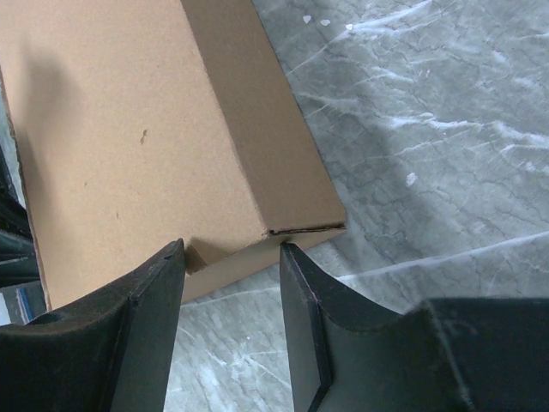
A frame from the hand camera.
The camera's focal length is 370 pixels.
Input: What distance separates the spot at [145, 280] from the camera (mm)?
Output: 98mm.
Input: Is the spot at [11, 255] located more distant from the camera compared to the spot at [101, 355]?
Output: Yes.
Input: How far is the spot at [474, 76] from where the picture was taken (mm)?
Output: 143mm.
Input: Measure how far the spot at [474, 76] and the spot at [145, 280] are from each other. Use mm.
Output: 136mm.
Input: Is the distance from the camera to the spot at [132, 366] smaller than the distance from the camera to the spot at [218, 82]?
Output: Yes.
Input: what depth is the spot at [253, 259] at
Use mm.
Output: 163mm.
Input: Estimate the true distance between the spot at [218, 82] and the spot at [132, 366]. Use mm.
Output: 107mm.
